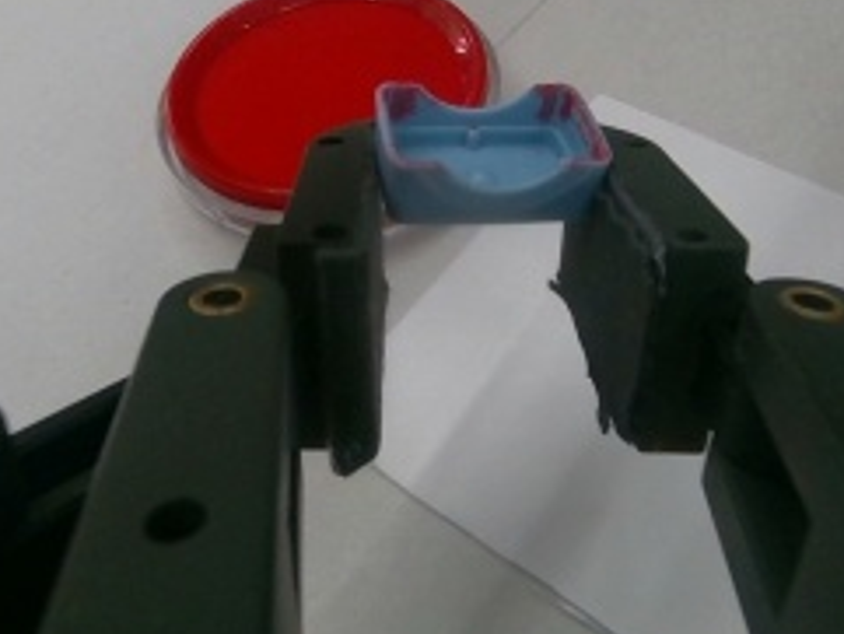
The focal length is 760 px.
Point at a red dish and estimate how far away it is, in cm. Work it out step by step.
Pixel: (281, 71)
Edge pixels: (177, 150), (453, 5)
Size in pixels = sqrt((453 - 177)^2 + (150 - 5)^2) = 312 px
True size ≈ 7.4 cm
Depth = focal length * true size / size in pixels = 760 * 7.4 / 312 = 18.0 cm
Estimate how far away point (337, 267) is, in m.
0.078
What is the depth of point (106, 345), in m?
0.157
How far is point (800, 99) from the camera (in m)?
0.180
